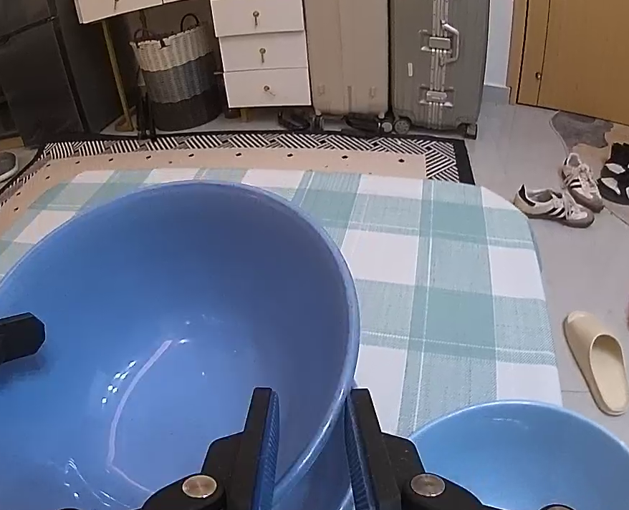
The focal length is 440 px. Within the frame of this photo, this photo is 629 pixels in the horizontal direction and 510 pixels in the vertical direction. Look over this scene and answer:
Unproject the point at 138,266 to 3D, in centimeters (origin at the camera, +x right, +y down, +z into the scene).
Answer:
(-9.5, 0.5, 22.5)

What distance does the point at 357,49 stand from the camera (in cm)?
181.0

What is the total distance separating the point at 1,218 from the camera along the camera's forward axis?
1.71 m

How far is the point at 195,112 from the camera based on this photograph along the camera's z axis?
216.0 cm

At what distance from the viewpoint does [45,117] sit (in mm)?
2217

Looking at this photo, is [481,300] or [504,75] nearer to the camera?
[481,300]

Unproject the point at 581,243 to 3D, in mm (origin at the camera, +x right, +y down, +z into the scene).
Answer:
(905, -57, 1297)

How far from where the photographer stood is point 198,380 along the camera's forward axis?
0.709 ft

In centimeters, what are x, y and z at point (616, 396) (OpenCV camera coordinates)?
(72.6, 32.0, 82.8)

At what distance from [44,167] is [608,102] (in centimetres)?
344.6

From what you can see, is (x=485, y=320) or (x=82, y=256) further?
(x=485, y=320)

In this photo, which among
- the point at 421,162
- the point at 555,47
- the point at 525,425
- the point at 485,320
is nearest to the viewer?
the point at 525,425

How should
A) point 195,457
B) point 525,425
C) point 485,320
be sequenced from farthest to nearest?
point 485,320
point 525,425
point 195,457

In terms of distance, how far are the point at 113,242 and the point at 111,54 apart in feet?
7.86

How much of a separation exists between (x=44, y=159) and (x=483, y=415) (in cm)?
260.4

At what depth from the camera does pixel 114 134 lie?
227.1 cm

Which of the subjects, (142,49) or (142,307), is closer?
(142,307)

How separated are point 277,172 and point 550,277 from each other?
94.2 centimetres

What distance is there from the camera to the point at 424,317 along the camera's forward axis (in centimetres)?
42.2

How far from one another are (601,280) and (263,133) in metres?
1.57

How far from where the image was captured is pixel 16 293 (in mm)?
182

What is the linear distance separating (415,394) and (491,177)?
5.094ft

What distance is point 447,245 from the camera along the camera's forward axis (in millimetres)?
507
